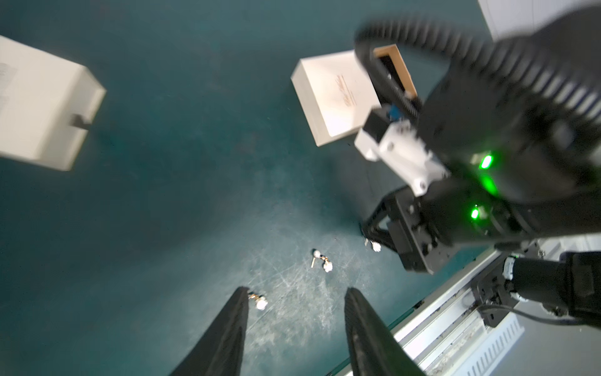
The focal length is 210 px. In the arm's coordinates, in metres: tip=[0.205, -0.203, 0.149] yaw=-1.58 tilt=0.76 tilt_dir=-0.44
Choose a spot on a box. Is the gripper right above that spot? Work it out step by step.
Box: pixel (51, 91)
Spot straight below the gripper: (249, 260)
Gap right in the image ≈ -0.158 m
Gap up in the image ≈ 0.127 m
Image right, in the arm's axes = (cos(yaw), sin(yaw)) = (cos(-1.58), sin(-1.58)) = (-0.009, -1.000)
Image up, in the arm's axes = (-sin(yaw), cos(yaw)) = (1.000, -0.009)
Move = gap right · image right + gap up · image up = -0.158 · (-0.009, -1.000) + 0.127 · (1.000, -0.009) = (0.128, 0.157) m
Target = tip + move = (0.205, -0.203) + (0.128, 0.157) = (0.333, -0.046) m
Distance to move = √(0.128² + 0.157²) = 0.203 m
Lined up (within 0.02 m)? 0.203 ≥ 0.02, so no
